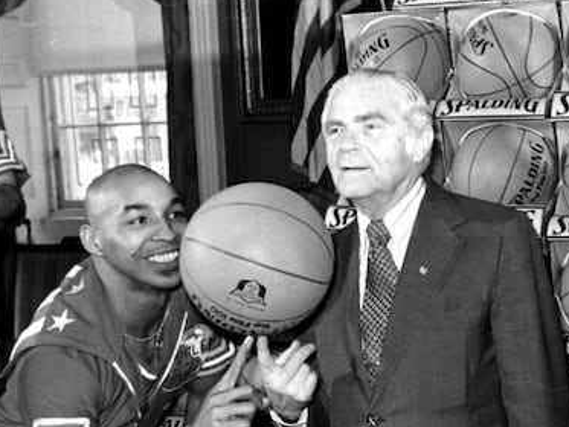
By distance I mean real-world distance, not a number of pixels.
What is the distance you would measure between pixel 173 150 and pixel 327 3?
2.43 metres

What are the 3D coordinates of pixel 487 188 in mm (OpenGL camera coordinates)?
(632, 79, -3412)

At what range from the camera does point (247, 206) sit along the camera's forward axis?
8.21ft

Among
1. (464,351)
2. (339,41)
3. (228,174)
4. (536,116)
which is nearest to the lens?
(464,351)

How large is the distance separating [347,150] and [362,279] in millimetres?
315

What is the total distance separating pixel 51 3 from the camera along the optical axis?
7620 millimetres

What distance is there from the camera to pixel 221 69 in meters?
6.80

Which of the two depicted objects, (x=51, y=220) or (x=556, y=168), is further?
(x=51, y=220)

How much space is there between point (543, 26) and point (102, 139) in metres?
4.85

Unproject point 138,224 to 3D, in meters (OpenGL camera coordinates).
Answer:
(-0.34, -0.03, -2.59)

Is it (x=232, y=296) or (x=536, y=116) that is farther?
(x=536, y=116)

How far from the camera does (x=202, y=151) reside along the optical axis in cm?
693

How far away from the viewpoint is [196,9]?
6.85 meters

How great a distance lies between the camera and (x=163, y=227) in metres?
2.60

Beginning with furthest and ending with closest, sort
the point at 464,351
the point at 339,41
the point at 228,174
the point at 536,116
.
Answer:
the point at 228,174, the point at 339,41, the point at 536,116, the point at 464,351

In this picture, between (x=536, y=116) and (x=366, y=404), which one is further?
(x=536, y=116)

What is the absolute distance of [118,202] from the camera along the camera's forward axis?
2594mm

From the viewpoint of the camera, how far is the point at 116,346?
255cm

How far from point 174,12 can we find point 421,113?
4.82 metres

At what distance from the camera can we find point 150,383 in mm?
2665

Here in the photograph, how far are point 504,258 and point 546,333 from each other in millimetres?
183

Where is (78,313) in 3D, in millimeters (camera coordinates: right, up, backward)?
(-470, -229, -2538)

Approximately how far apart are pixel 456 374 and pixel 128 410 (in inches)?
32.3
